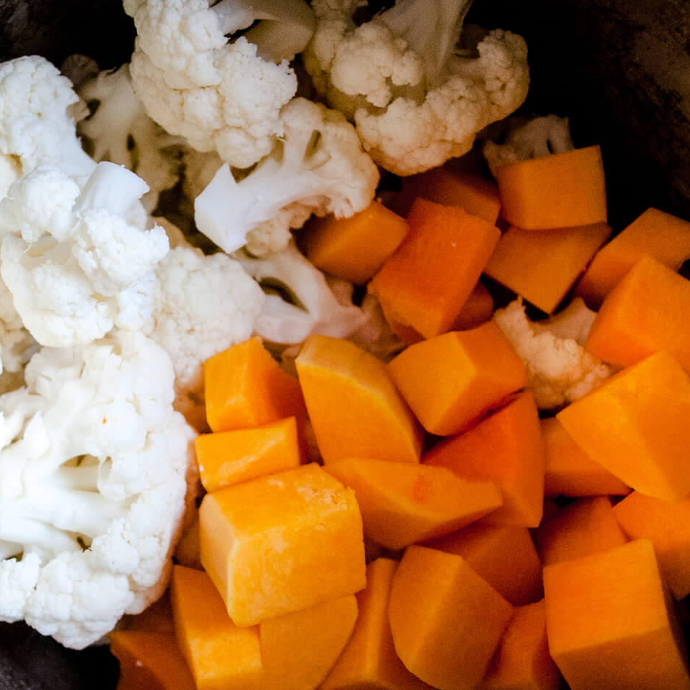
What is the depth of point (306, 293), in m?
0.386
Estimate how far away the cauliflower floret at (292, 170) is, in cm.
37.2
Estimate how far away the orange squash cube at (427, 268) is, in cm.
37.6
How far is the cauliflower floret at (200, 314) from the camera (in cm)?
37.2
